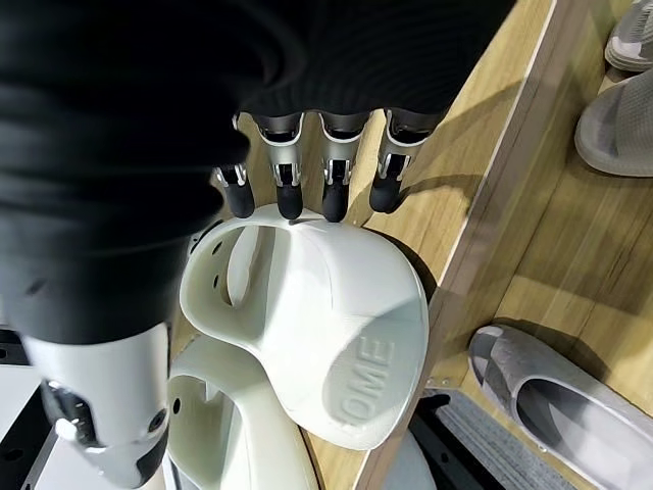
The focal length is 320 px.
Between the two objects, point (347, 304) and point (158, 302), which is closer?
point (158, 302)

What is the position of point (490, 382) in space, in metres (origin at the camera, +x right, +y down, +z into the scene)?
(0.218, 0.147, 0.394)

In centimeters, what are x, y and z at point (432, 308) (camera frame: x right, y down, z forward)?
(5.1, 2.0, 13.7)

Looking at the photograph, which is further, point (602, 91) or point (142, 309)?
point (602, 91)

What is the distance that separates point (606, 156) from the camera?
34.8cm

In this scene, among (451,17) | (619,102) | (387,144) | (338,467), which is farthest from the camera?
(619,102)

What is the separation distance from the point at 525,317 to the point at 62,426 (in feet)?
1.588

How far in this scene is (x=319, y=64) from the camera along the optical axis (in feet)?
0.205

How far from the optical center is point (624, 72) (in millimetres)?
378

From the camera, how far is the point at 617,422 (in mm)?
301

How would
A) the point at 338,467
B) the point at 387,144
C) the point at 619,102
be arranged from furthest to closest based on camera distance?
1. the point at 619,102
2. the point at 338,467
3. the point at 387,144

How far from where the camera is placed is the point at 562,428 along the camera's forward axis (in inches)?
13.19

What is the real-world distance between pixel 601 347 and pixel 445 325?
0.330m

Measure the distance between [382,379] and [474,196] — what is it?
8.2 cm

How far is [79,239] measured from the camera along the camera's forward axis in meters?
0.051

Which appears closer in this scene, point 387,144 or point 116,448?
point 116,448

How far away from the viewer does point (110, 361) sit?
0.064m

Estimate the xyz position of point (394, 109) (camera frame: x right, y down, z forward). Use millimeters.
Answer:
(22, -39, 84)

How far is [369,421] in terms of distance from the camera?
133 mm

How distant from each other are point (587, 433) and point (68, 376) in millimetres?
435

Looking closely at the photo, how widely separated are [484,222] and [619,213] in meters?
0.349

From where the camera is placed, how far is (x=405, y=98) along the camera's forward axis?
0.074m

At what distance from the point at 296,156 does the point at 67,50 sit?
10.1 cm
